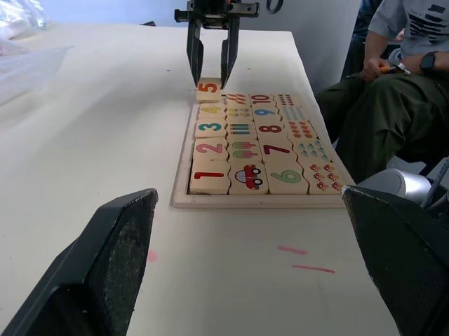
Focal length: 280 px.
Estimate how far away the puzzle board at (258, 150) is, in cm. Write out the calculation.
Real span: about 12.9 cm
Edges: (182, 150), (333, 151)
Span in the image = sqrt((333 - 182)^2 + (151 - 150)^2) = 151 px
Distance = focal length * real span / span in the image = 280 * 12.9 / 151 = 23.9 cm
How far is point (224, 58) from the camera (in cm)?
31.7
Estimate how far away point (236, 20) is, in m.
0.31
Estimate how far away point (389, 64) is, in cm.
96.9
